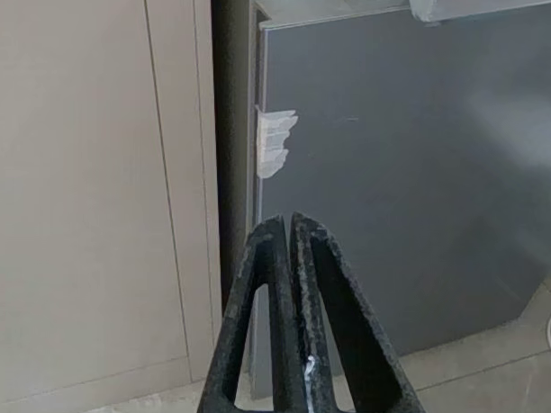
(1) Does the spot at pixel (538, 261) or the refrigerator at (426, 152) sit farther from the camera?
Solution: the spot at pixel (538, 261)
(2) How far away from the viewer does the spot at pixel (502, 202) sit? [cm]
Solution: ~92.5cm
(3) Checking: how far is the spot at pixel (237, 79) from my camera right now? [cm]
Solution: ~67.8cm
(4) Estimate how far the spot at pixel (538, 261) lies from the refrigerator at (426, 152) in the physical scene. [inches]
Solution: ~19.1in
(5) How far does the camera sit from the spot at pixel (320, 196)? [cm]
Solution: ~75.9cm
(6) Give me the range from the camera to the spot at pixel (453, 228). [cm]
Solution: ~92.5cm
